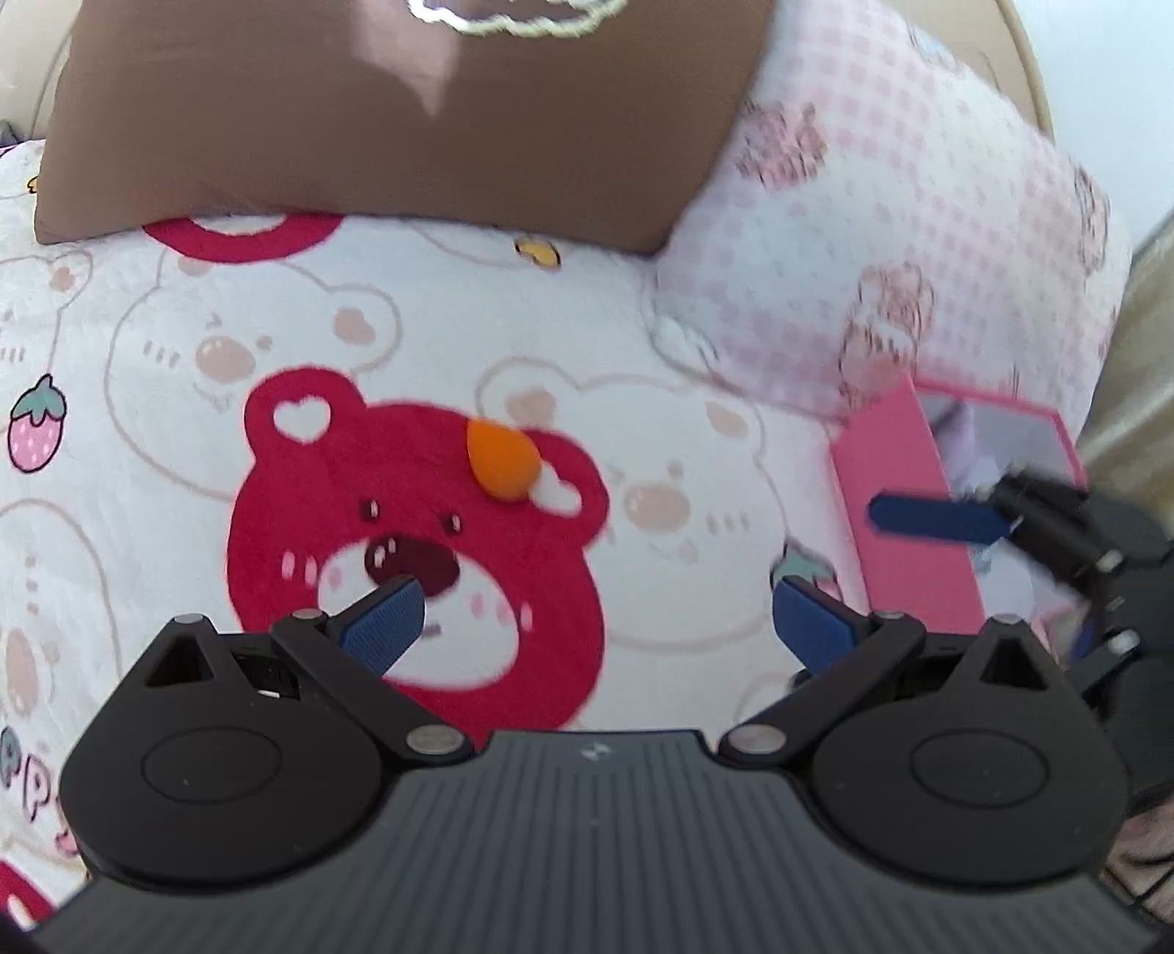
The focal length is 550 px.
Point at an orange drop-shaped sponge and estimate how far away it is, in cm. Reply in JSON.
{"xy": [501, 459], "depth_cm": 30.9}
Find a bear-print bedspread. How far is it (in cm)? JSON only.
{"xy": [184, 346], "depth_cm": 29.6}
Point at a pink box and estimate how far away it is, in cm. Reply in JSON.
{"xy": [897, 459], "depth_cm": 36.1}
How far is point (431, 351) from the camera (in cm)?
35.8
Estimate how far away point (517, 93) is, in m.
0.322
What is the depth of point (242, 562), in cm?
25.3
